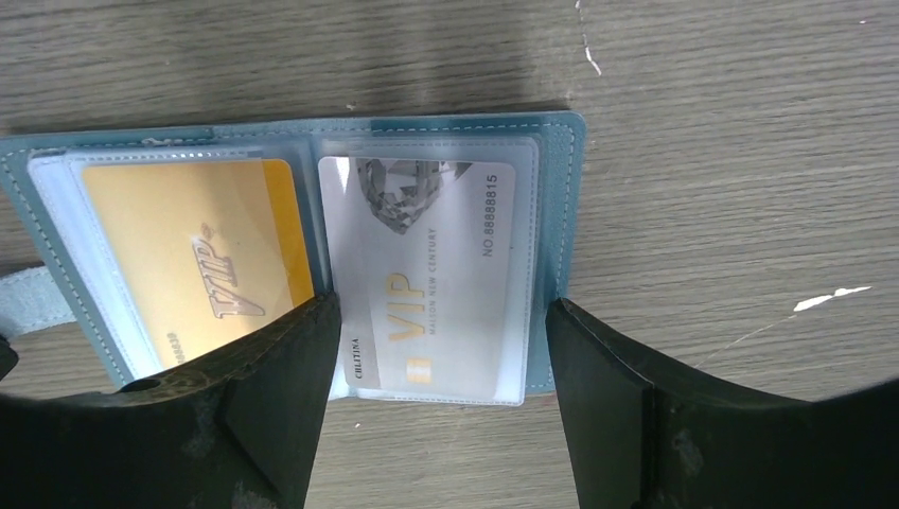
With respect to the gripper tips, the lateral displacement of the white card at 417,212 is 7mm left.
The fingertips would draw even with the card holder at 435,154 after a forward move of 16mm.
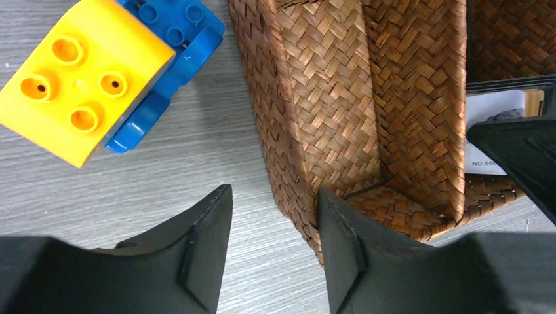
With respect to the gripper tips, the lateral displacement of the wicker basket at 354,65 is 60mm right.
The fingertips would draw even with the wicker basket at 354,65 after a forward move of 104mm.
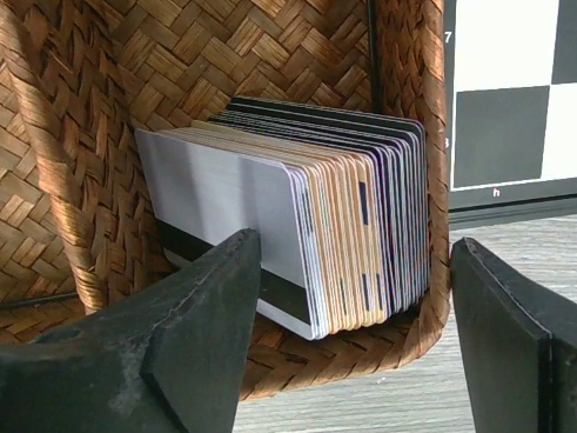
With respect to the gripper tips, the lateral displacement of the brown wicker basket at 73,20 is 78mm left.
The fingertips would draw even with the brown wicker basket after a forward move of 42mm.
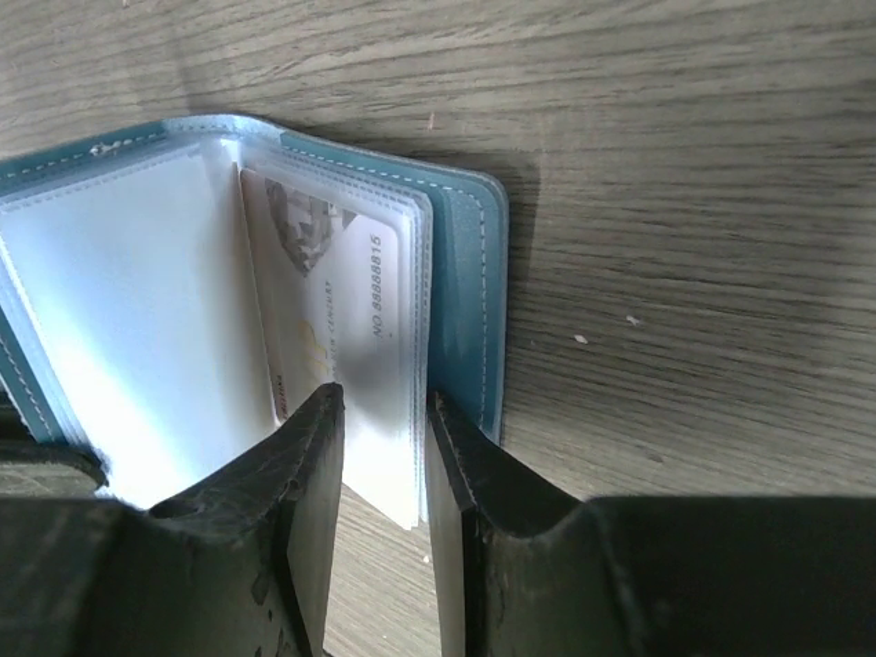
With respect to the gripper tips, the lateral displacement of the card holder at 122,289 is 62mm left.
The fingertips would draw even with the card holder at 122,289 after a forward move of 16mm.
